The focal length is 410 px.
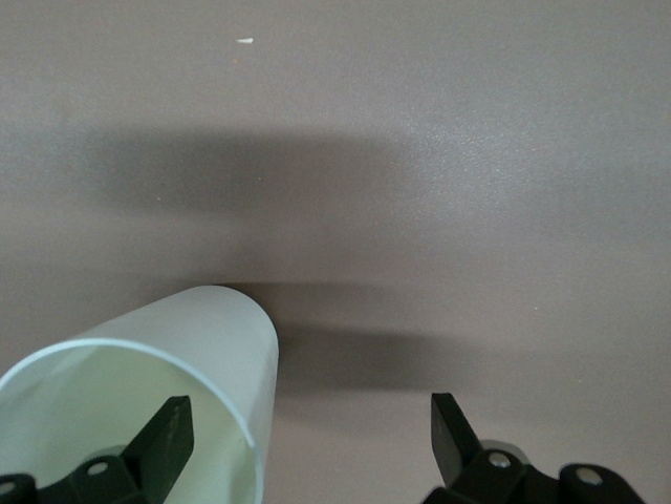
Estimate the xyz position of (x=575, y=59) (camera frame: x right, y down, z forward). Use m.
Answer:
(0.091, -0.074, 0.154)

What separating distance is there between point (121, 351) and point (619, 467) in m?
0.228

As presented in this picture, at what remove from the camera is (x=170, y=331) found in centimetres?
11.1

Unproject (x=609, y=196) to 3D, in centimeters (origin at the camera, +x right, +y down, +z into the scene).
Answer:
(11.1, -2.3, 16.4)

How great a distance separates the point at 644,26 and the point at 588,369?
13.9cm

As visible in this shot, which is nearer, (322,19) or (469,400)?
(322,19)

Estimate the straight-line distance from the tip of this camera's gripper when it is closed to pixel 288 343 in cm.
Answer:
2.9

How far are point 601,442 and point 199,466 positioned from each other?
0.581ft

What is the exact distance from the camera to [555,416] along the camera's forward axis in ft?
0.604

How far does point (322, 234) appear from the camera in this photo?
17.1 centimetres

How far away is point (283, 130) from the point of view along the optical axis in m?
0.163

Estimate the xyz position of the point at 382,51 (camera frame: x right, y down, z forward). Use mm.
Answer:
(17, -78, 156)

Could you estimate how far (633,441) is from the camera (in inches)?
7.30

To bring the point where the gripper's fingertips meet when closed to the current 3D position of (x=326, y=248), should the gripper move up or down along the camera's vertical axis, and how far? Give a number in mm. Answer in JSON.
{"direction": "up", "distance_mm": 62}

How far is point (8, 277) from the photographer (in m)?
0.181

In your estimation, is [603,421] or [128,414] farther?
[603,421]

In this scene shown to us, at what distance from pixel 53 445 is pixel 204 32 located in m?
0.154

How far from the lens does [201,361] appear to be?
10.4 centimetres

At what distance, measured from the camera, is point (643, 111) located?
0.514 feet

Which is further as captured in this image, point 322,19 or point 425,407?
point 425,407

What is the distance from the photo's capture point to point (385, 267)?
173 millimetres

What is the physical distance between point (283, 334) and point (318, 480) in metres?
0.077

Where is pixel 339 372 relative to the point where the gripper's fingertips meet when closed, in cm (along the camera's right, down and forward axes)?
(1.1, -0.6, 2.0)

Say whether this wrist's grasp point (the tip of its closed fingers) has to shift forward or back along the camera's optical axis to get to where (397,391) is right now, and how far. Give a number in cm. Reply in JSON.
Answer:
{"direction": "forward", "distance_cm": 2.1}

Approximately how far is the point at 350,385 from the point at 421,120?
4.68 inches
